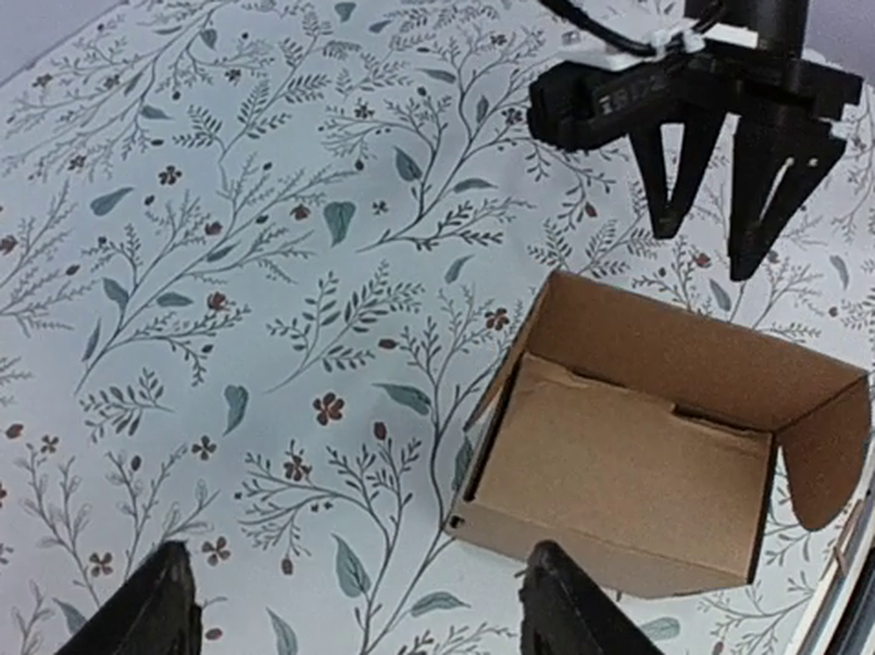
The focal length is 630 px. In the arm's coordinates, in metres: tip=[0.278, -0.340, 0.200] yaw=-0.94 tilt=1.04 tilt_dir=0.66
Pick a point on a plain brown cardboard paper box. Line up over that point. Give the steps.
Plain brown cardboard paper box: at (646, 415)
Going straight down, the gripper lands at: (376, 614)
Offset right in the image ≈ 0.099 m
Offset up in the image ≈ 0.059 m
Image right, in the arm's axes = (cos(yaw), sin(yaw)) = (cos(-0.94), sin(-0.94)) = (0.590, -0.808)
Image up, in the arm's axes = (-sin(yaw), cos(yaw)) = (0.808, 0.590)
Move = offset right × image right + offset up × image up = 0.099 × (0.590, -0.808) + 0.059 × (0.808, 0.590) = (0.106, -0.045) m
Target = tip + move = (0.278, -0.340) + (0.106, -0.045) = (0.384, -0.385) m
Length of the move = √(0.106² + (-0.045)²) = 0.115 m
Lined up before the move (within 0.02 m)? 0.115 ≥ 0.02, so no
